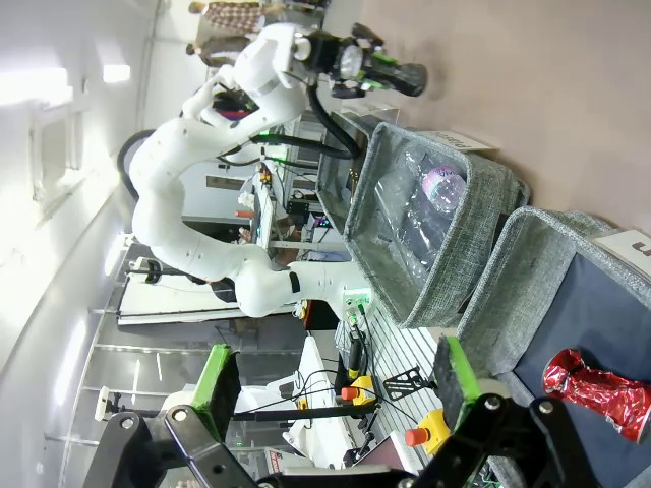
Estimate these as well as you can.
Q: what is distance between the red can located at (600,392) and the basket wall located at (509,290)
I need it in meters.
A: 0.158 m
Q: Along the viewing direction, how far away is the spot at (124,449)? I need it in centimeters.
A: 7.6 cm
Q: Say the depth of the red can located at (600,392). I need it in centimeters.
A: 22.7 cm
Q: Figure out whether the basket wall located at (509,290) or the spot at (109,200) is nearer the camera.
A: the basket wall located at (509,290)
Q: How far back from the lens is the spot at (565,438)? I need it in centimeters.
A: 7.5 cm
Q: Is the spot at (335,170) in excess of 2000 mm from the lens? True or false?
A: false
